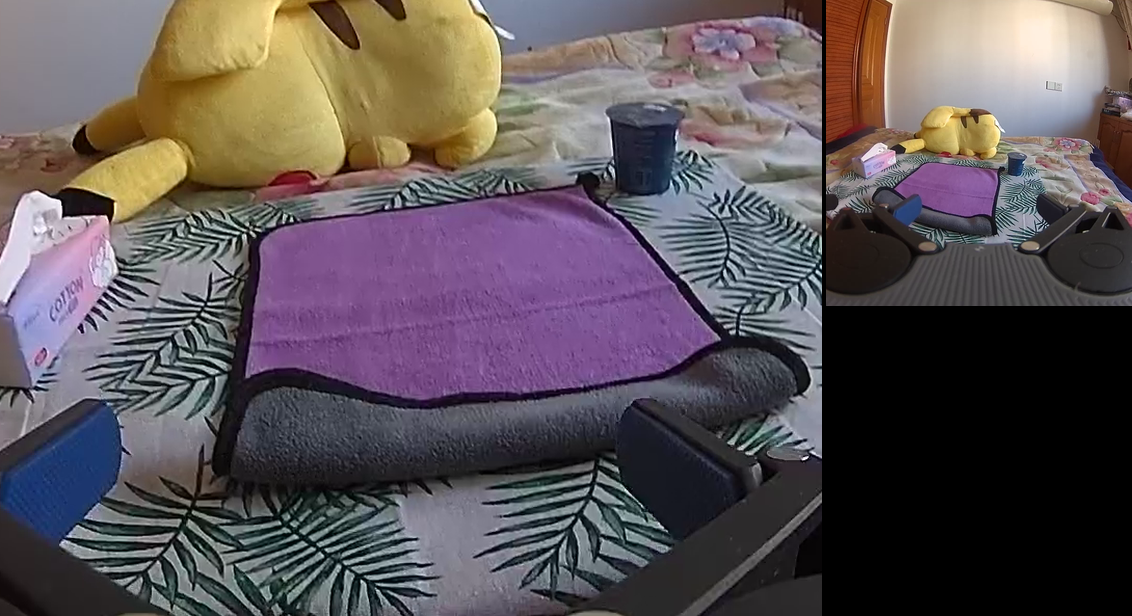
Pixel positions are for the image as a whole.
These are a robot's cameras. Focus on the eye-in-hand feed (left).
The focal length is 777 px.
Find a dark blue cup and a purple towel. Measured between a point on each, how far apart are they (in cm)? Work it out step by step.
Dark blue cup: pixel (645, 148), depth ≈ 59.8 cm
Purple towel: pixel (472, 298), depth ≈ 48.4 cm
Difference in the image plane ≈ 19.1 cm
Depth difference = 59.8 − 48.4 = 11.4 cm
Distance = √(difference in the image plane² + depth difference²) = √(19.1² + 11.4²) = 22.2 cm
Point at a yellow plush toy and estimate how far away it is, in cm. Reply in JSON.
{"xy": [326, 91], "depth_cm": 75.6}
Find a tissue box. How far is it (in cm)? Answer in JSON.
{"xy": [25, 308], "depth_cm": 42.7}
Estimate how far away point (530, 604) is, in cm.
26.2
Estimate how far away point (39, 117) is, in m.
1.729
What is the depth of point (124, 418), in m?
0.388
